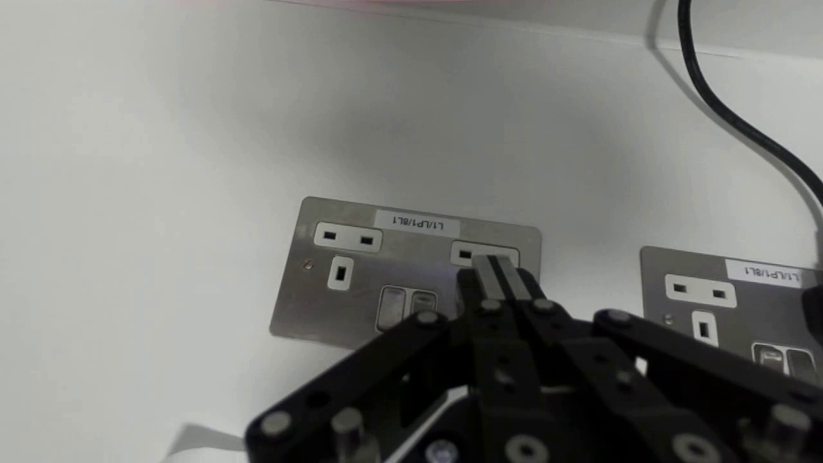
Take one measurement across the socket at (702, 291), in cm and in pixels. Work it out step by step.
Physical size ≈ 3.9 cm
Edge pixels: (665, 286), (735, 296)
Apparent size = √((735 - 665)² + (296 - 286)²) = 71 px
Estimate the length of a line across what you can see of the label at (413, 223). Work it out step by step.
Physical size ≈ 5.1 cm
Edge pixels: (375, 218), (460, 229)
Apparent size = √((460 - 375)² + (229 - 218)²) = 86 px
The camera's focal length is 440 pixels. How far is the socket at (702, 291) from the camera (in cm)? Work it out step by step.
Depth = focal length · physical size / apparent size = 440 · 3.9 / 71 = 24.2 cm
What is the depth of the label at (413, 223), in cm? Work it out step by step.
Depth = focal length · physical size / apparent size = 440 · 5.1 / 86 = 26.1 cm
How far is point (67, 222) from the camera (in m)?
0.26
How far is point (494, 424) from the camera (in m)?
0.07
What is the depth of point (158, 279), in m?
0.25
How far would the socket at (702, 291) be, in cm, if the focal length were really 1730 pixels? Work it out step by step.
Depth = focal length · physical size / apparent size = 1730 · 3.9 / 71 = 95.0 cm
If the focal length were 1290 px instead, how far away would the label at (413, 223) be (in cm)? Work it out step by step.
Depth = focal length · physical size / apparent size = 1290 · 5.1 / 86 = 76.5 cm
